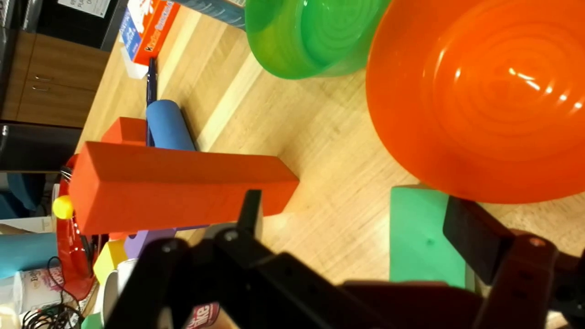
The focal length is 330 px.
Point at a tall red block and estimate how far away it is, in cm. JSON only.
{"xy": [143, 188], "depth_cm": 17.4}
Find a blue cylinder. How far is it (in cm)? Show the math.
Position in the image: (171, 137)
Opposite edges: (151, 135), (184, 122)
Span in the image = sqrt((184 - 151)^2 + (135 - 122)^2) = 35 px
True span: about 3.7 cm
Distance = focal length * true span / span in the image = 330 * 3.7 / 35 = 34.9 cm
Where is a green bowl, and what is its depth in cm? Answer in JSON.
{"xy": [309, 34], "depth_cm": 26.8}
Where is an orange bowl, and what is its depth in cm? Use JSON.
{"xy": [476, 73], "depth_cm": 18.1}
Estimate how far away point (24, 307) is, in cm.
61.4
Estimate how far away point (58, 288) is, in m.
0.648
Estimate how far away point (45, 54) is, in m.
2.620
